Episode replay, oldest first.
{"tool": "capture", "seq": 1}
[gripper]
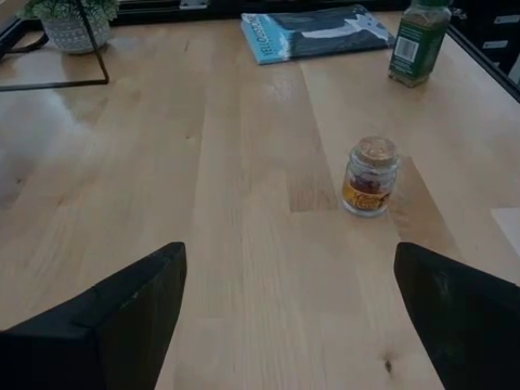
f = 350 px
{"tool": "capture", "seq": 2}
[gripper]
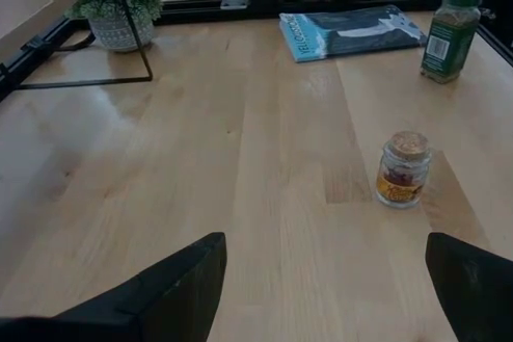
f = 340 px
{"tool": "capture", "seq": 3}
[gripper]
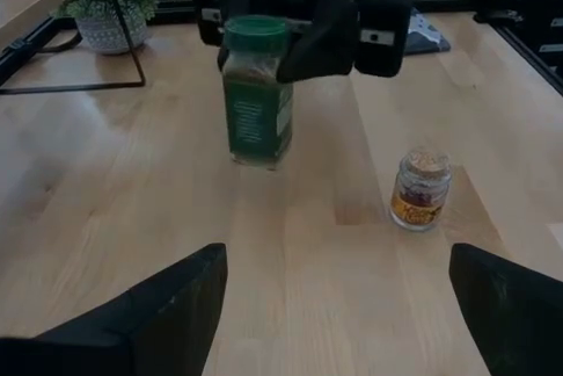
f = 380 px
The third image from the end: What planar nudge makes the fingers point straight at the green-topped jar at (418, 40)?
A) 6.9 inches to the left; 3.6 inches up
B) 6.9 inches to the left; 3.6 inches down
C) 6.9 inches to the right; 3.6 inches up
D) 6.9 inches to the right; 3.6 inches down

C

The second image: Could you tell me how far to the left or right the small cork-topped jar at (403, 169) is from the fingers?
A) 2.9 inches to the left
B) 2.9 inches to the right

B

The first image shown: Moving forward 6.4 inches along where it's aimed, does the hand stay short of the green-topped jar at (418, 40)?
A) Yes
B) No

A

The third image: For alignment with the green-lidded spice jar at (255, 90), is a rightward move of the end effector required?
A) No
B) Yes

A

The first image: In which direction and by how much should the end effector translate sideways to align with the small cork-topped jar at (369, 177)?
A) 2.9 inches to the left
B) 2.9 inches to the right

B

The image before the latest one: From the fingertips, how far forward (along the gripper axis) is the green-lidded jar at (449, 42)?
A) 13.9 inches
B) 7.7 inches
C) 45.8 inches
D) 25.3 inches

A

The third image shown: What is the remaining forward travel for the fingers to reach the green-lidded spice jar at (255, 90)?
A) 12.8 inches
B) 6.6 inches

B

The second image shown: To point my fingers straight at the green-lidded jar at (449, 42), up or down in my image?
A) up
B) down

A

